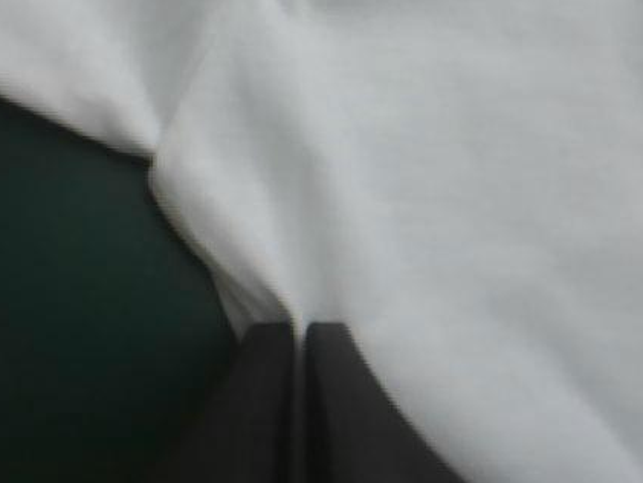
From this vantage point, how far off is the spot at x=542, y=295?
~0.139 metres

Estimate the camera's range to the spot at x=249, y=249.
~0.122 metres

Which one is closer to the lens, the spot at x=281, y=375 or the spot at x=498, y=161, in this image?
The spot at x=281, y=375

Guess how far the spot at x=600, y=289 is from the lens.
~0.143 metres

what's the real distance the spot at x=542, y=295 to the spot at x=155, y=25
~0.083 metres

